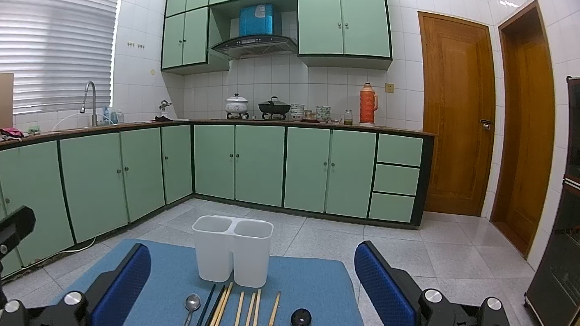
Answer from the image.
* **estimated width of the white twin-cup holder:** 14 cm
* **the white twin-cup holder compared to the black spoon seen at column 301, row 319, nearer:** the black spoon
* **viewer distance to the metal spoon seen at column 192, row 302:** 41 cm
